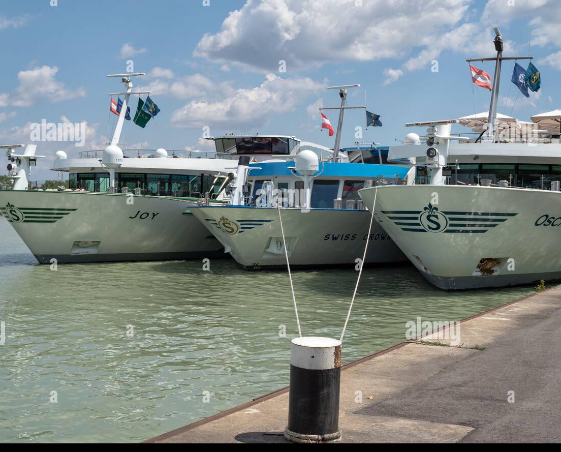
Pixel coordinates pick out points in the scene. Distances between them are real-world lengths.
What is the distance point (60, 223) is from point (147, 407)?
1527cm

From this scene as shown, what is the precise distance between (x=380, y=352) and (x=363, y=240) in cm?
1316

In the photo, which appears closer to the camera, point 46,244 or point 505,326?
point 505,326

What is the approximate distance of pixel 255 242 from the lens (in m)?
19.4

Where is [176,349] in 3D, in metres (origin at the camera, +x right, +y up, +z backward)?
(-1.56, -1.85, -9.56)

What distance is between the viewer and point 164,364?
28.3ft

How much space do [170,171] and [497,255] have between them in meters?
13.7

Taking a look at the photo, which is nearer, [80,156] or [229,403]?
[229,403]

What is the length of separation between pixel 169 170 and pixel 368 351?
54.6 ft

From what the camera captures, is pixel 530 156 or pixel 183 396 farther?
pixel 530 156

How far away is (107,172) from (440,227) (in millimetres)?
15081

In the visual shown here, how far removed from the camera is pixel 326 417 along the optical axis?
4.82 meters

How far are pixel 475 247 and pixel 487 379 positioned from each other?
335 inches

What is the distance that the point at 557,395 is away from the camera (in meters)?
5.99

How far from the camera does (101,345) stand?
976 cm

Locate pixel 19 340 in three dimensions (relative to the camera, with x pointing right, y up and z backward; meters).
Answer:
(-4.13, -1.81, -10.09)

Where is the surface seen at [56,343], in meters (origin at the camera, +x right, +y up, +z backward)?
(-3.47, -1.82, -9.91)

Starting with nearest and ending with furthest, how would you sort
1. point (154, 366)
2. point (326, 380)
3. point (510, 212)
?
point (326, 380), point (154, 366), point (510, 212)

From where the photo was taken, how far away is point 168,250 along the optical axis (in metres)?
23.4

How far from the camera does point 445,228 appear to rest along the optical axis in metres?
14.5

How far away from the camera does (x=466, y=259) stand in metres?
15.0

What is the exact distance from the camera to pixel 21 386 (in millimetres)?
7668

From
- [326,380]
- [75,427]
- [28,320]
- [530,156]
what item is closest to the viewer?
[326,380]
